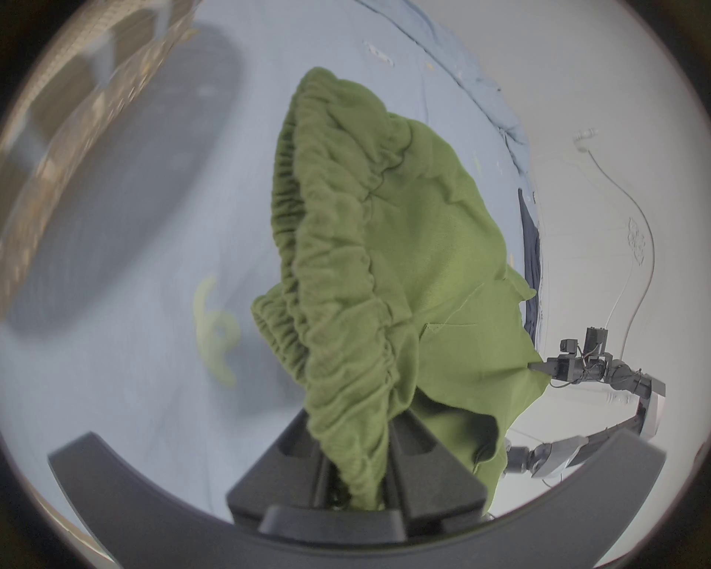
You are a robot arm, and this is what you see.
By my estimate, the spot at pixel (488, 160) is 12.6 inches from the camera.
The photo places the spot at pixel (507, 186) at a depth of 15.9 inches.
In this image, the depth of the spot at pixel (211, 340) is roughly 3.0 inches.
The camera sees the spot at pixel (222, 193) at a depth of 3.2 inches.
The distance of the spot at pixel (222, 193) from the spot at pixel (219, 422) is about 4.7 inches.
